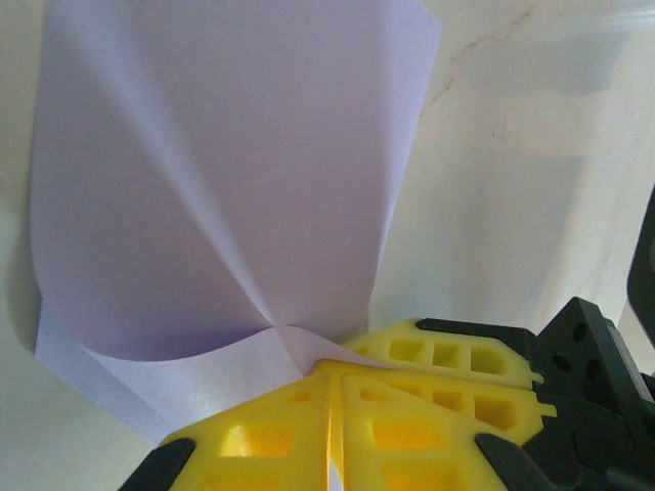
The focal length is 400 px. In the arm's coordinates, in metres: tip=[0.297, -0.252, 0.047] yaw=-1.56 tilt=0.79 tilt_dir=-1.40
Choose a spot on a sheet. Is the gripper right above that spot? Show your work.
Sheet: at (225, 174)
Where the gripper would land: (262, 346)
Error right in the image: about -0.006 m
Error up in the image: about 0.049 m
Image right, in the arm's axes = (cos(yaw), sin(yaw)) = (cos(-1.56), sin(-1.56)) = (0.011, -1.000)
Image up, in the arm's axes = (-sin(yaw), cos(yaw)) = (1.000, 0.011)
Move = error right * image right + error up * image up = -0.006 * (0.011, -1.000) + 0.049 * (1.000, 0.011) = (0.049, 0.007) m
New position = tip + move = (0.297, -0.252) + (0.049, 0.007) = (0.346, -0.245) m
Length of the move = sqrt(0.049^2 + 0.007^2) = 0.049 m
Lined up (within 0.02 m)? 0.049 >= 0.02, so no
